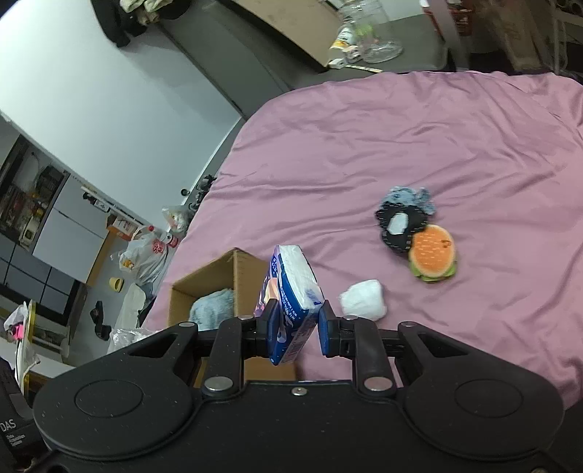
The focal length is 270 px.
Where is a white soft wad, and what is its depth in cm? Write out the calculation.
Location: (364, 300)
Edge pixels: (341, 308), (383, 297)
Size in the image = sqrt((383 - 341)^2 + (308 - 297)^2) = 43 px
Real size ≈ 4.5 cm
Distance = focal length * real size / size in the image = 270 * 4.5 / 43 = 28.3 cm
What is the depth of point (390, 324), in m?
0.267
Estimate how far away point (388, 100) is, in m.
0.433
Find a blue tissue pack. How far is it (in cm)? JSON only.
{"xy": [292, 291], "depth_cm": 12.5}
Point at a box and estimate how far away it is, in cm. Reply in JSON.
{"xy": [215, 273], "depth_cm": 35.1}
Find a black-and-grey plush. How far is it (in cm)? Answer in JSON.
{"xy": [401, 218], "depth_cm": 28.2}
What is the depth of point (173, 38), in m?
1.128
